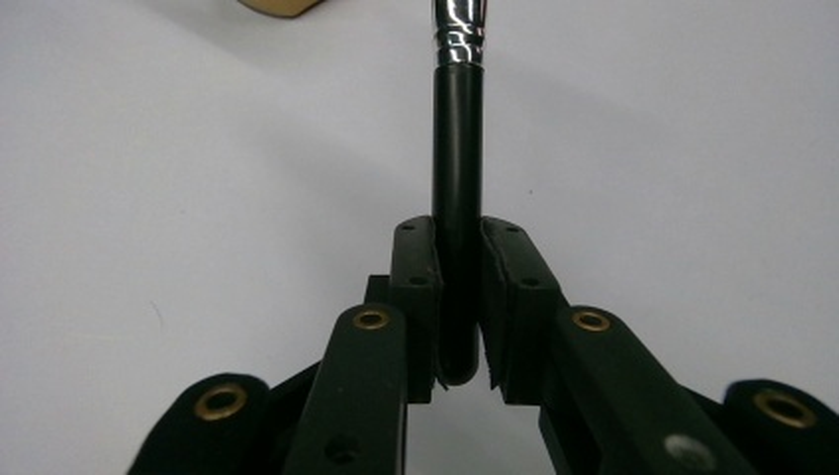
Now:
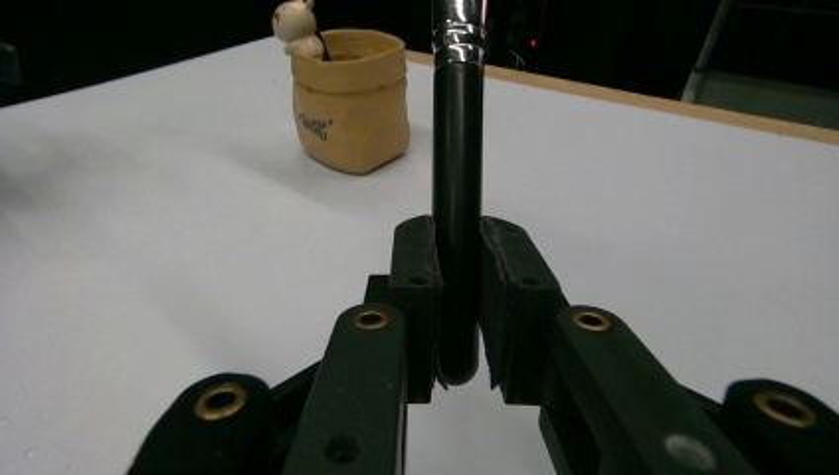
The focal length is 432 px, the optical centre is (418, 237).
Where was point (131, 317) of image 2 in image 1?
[29, 209]
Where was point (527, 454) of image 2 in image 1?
hidden
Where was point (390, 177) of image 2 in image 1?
[328, 21]
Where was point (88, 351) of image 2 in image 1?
out of view
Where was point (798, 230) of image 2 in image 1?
[799, 86]
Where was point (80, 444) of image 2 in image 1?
out of view
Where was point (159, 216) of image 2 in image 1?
[48, 80]
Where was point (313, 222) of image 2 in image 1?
[234, 85]
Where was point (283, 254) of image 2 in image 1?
[199, 127]
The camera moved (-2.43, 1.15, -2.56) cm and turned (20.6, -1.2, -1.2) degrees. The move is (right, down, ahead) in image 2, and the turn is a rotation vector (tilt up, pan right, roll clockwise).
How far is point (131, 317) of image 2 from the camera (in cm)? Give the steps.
In image 1: (29, 209)
Lens distortion: small
Corrected for the turn = (29, 209) rotated by (-20.6, 1.2, 1.2) degrees = (29, 359)
Shift in x = 29 - 131 = -102 px
Pixels from centre = 29 - 418 = -389 px
Depth = (focal length * move right - pixels from centre * move ahead) / shift = (432 * (-2.43) - (-389) * (-2.56)) / (-102) = (-1049.76 - 995.84) / (-102) = -2045.6 / (-102) = 20.1 cm
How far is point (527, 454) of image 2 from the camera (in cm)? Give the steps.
In image 1: hidden, so can't triangulate
Estimated depth ~ 14.4 cm
